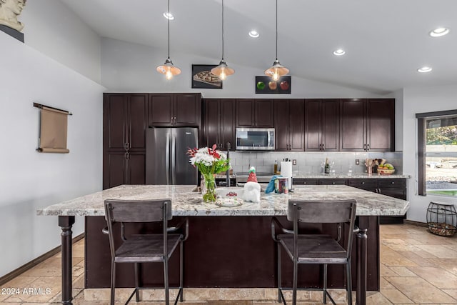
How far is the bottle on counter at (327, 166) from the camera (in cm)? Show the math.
Endpoints: (327, 157), (327, 174)
Actual size ≈ 34.1 cm
Apparent size = 174 − 157 = 17 px
Focal length ≈ 230 px
Depth = focal length × actual size / apparent size = 230 × 34.1 / 17 = 461.4 cm
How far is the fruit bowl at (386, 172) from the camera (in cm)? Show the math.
Endpoints: (377, 171), (394, 171)
Actual size ≈ 32.5 cm
Apparent size = 394 − 377 = 17 px
Depth = focal length × actual size / apparent size = 230 × 32.5 / 17 = 439.7 cm
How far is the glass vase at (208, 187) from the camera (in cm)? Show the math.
Endpoints: (209, 173), (209, 202)
Actual size ≈ 24.0 cm
Apparent size = 202 − 173 = 29 px
Depth = focal length × actual size / apparent size = 230 × 24.0 / 29 = 190.3 cm
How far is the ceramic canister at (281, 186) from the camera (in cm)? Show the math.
Endpoints: (281, 177), (281, 193)
Actual size ≈ 15.4 cm
Apparent size = 193 − 177 = 16 px
Depth = focal length × actual size / apparent size = 230 × 15.4 / 16 = 221.4 cm
